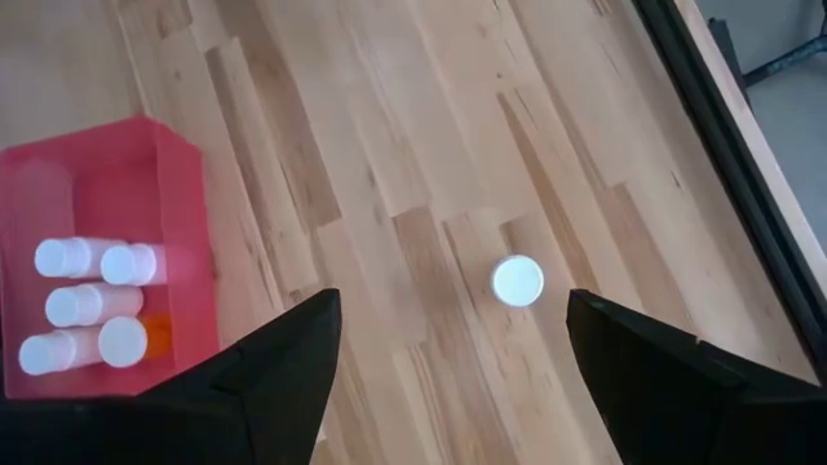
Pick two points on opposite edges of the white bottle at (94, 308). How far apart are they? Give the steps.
True span ≈ 3.7 cm
Edges: (92, 285), (96, 323)
Apparent span = √((96 − 92)² + (323 − 285)²) = 38 px
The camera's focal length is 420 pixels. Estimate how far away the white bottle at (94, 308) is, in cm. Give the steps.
Depth = focal length × true span / apparent span = 420 × 3.7 / 38 = 40.9 cm
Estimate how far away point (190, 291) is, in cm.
39.1
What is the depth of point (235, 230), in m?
0.431
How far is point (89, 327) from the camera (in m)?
0.399
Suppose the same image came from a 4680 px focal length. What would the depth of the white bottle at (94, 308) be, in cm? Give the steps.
Depth = focal length × true span / apparent span = 4680 × 3.7 / 38 = 455.7 cm
